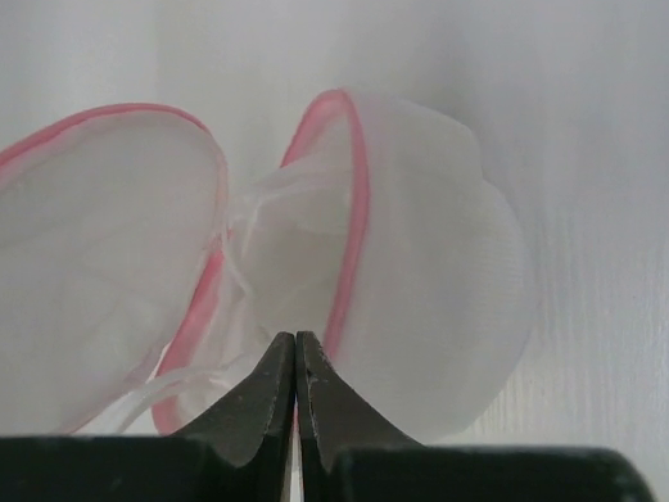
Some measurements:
Operator: Camera distance of the spot at column 213, row 21?
Robot: 34.6 cm
Operator: Estimate the distance that separates the spot at column 203, row 50 and the spot at column 285, row 349.
Robot: 28.9 cm
Operator: Need depth of the spot at column 424, row 50 from the camera.
Robot: 28.4 cm
Operator: Which is nearer to us in this shot, the spot at column 14, row 3 or the spot at column 285, row 349?
Robot: the spot at column 285, row 349
